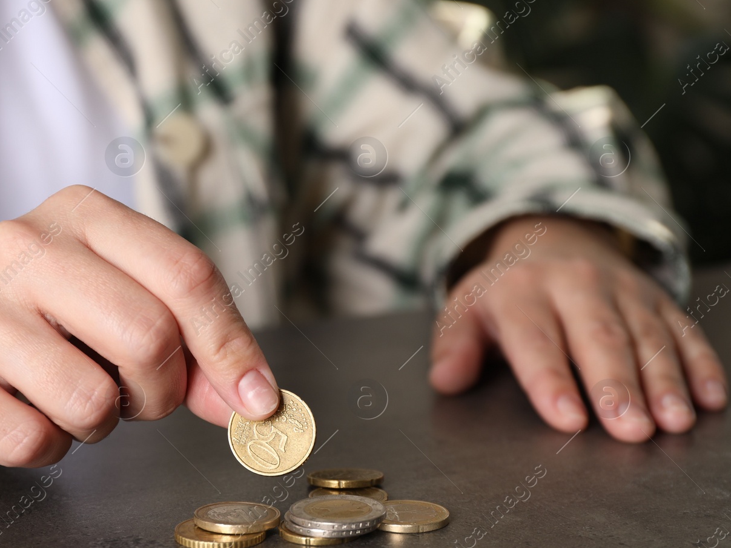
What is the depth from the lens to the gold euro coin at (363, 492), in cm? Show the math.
Opposite edges: (311, 491), (388, 496)
Physical span across the line of sight ≈ 2.1 cm
Span in the image = √((388 − 311)² + (496 − 491)²) = 77 px
Focal length ≈ 2130 px
Depth = focal length × physical span ÷ span in the image = 2130 × 2.1 ÷ 77 = 58.1 cm
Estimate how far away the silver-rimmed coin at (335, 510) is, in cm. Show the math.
Opposite edges: (285, 513), (385, 513)
Physical span across the line of sight ≈ 2.5 cm
Span in the image = 385 − 285 = 100 px
Depth = focal length × physical span ÷ span in the image = 2130 × 2.5 ÷ 100 = 53.2 cm
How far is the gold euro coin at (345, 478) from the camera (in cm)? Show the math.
Opposite edges: (307, 478), (383, 478)
Physical span across the line of sight ≈ 2.1 cm
Span in the image = 383 − 307 = 76 px
Depth = focal length × physical span ÷ span in the image = 2130 × 2.1 ÷ 76 = 58.9 cm
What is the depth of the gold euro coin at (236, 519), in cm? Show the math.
Opposite edges: (193, 517), (280, 517)
Physical span across the line of sight ≈ 2.2 cm
Span in the image = 280 − 193 = 87 px
Depth = focal length × physical span ÷ span in the image = 2130 × 2.2 ÷ 87 = 53.9 cm
